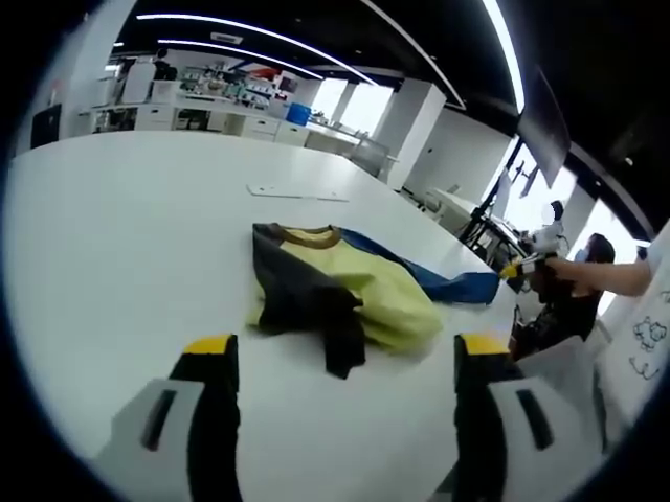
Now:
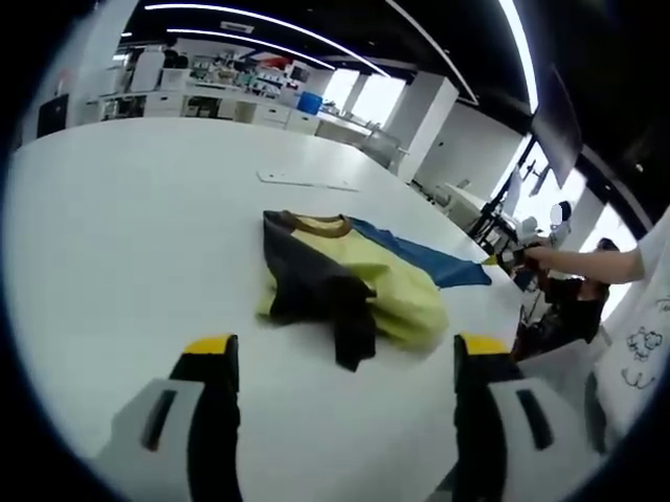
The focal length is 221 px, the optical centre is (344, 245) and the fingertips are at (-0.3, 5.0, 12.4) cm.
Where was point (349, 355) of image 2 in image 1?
[339, 363]
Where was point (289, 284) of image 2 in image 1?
[278, 296]
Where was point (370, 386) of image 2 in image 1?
[361, 392]
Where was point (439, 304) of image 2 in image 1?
[428, 310]
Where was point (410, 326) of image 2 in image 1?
[398, 333]
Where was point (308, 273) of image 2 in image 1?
[296, 284]
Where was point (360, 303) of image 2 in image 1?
[348, 313]
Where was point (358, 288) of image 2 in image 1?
[346, 297]
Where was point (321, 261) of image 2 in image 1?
[309, 273]
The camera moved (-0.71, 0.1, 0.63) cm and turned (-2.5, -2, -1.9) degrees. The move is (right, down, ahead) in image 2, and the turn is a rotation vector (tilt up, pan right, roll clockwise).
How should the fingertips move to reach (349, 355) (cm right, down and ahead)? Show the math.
Same point in image 1: (339, 363)
Lens distortion: small
Without the rotation = (339, 363) rotated by (2.5, 2, 1.9) degrees = (343, 351)
Shift in x = 343 − 349 = -6 px, too small to triangulate
Estimated depth ≈ 21.2 cm
Right of the camera ≈ 0.6 cm
Down from the camera ≈ 11.6 cm
From the fingertips = (right, down, depth) − fingertips = (0.6, 11.6, 21.2) − (-0.3, 5.0, 12.4) = (0.9, 6.6, 8.8) cm
Would the fingertips close on that exact spot? no
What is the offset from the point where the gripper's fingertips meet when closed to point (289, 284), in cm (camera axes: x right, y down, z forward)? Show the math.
Same point in image 1: (278, 296)
Lens distortion: small
Without the rotation = (278, 296) rotated by (2.5, 2, 1.9) degrees = (285, 283)
Shift in x = 285 − 289 = -4 px, too small to triangulate
Estimated depth ≈ 21.4 cm
Right of the camera ≈ -5.5 cm
Down from the camera ≈ 4.0 cm
From the fingertips = (right, down, depth) − fingertips = (-5.5, 4.0, 21.4) − (-0.3, 5.0, 12.4) = (-5.2, -1.0, 9.0) cm
Would the fingertips close on that exact spot? no
